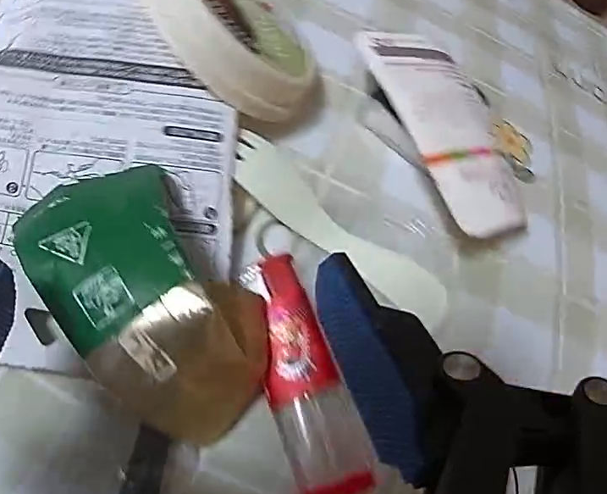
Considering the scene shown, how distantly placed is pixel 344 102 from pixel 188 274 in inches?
5.88

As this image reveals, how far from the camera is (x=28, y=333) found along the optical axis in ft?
0.45

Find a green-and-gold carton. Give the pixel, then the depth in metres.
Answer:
(143, 294), 0.121 metres

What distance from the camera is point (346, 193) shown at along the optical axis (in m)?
0.22

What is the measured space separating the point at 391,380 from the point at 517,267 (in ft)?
0.56

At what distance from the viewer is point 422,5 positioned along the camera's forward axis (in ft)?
1.06

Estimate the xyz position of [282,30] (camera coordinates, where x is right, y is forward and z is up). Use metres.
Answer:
(-0.007, 0.217, 0.095)

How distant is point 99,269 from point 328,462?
0.303 feet

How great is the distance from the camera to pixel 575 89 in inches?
13.28

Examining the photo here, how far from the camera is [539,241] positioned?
9.59 inches

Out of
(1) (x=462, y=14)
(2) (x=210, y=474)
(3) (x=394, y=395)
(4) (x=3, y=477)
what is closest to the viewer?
(3) (x=394, y=395)

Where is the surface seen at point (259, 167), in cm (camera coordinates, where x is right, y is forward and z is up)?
(-1.6, 19.1, 2.9)

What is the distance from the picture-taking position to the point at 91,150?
0.541 feet

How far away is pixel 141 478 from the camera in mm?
140

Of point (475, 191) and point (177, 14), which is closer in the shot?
point (177, 14)

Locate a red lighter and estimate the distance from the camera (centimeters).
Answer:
(308, 379), 15.9 centimeters

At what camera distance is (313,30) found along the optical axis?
269 mm

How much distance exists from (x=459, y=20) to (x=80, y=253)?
0.31 meters

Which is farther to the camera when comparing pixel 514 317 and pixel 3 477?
pixel 514 317
